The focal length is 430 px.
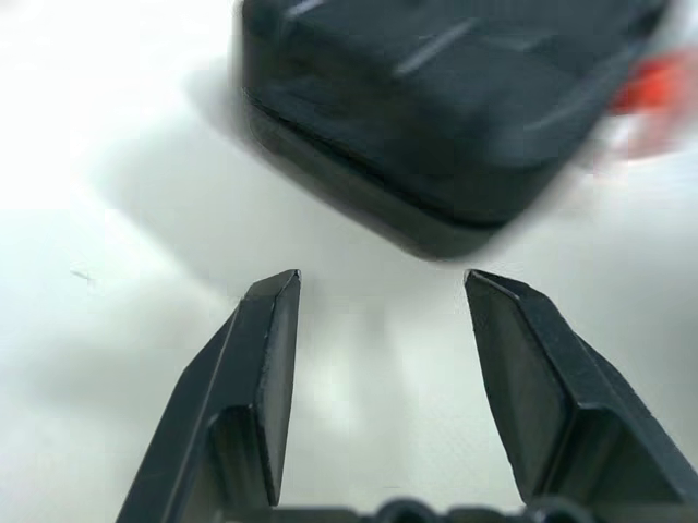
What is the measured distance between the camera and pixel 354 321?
158mm

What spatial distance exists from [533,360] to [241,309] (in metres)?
0.049

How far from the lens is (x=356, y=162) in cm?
16.6

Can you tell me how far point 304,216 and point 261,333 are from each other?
11.3 centimetres

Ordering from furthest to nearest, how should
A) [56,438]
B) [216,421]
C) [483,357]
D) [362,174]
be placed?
1. [362,174]
2. [56,438]
3. [483,357]
4. [216,421]

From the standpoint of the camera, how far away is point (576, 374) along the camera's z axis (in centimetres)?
6.3

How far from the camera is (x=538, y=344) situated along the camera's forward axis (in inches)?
2.69

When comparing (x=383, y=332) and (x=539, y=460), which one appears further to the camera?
(x=383, y=332)

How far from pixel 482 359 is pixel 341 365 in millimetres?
67

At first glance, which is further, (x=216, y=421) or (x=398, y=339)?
(x=398, y=339)

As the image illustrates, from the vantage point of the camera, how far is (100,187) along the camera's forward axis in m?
0.175

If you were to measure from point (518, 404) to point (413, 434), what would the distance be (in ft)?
0.247

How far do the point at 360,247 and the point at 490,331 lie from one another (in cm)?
9.0

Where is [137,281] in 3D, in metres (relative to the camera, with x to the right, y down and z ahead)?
(-0.077, 0.007, 0.157)

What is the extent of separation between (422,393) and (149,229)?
12.0cm

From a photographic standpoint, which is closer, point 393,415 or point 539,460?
point 539,460

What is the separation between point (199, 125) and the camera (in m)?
0.194

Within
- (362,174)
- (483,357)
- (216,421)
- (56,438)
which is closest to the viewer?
(216,421)

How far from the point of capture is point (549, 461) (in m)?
0.065

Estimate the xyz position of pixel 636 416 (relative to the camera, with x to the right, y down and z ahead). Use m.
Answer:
(0.041, 0.022, 0.060)

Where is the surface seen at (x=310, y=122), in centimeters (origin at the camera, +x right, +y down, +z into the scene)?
(-1.4, -5.4, 16.5)

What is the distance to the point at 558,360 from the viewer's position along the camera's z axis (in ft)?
0.214

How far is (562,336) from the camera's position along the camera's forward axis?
0.070 meters
